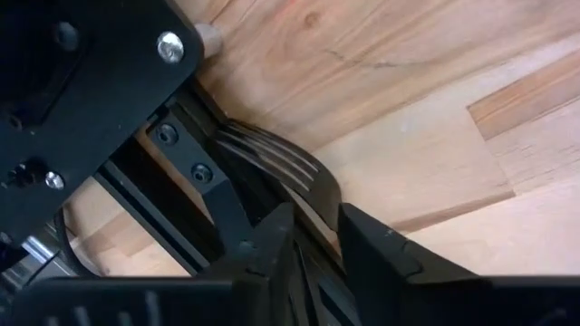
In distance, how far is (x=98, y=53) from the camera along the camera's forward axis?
10.5 centimetres

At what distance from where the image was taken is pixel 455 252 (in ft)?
0.444

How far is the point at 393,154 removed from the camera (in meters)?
0.121

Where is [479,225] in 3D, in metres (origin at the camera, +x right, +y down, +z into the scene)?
(0.082, 0.026, 0.127)

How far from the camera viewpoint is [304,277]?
121mm

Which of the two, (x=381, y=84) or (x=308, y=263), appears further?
(x=308, y=263)

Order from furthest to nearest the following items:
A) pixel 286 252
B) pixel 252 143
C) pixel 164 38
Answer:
pixel 252 143
pixel 164 38
pixel 286 252

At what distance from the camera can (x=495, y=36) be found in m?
0.094

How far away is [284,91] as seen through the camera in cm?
11.9

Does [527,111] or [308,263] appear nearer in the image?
[527,111]

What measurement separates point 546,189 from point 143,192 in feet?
0.571

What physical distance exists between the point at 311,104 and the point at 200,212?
0.284ft

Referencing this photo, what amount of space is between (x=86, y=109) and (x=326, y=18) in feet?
0.333

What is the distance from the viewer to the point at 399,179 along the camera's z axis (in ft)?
0.412

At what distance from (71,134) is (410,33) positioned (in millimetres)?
143

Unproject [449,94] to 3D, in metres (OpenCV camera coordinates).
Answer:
(0.057, -0.026, 0.105)

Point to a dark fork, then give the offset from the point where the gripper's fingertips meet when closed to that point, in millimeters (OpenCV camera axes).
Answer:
[275, 167], offset (-17, -18, 10)

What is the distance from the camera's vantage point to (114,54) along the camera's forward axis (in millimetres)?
104
